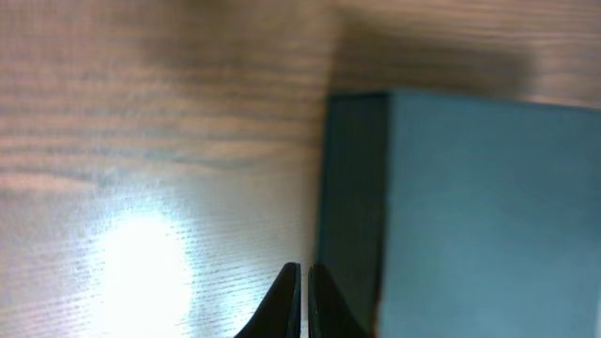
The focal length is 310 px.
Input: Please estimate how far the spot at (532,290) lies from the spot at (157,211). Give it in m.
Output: Roughly 0.26 metres.
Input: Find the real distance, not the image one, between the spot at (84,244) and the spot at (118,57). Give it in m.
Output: Roughly 0.12 metres.
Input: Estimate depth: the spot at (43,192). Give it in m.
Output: Roughly 0.18 metres.
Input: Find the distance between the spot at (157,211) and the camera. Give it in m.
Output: Roughly 0.20 metres.
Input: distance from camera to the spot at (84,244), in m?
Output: Roughly 0.19 metres.
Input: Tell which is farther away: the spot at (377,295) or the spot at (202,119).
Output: The spot at (202,119).
